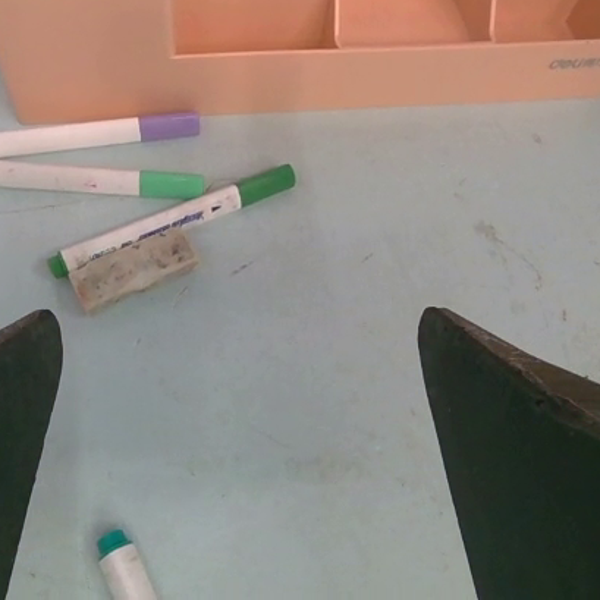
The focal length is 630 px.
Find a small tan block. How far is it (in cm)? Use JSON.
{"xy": [159, 258], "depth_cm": 27.8}
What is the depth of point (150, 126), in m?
0.317
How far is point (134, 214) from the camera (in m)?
0.301
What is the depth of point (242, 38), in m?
0.321
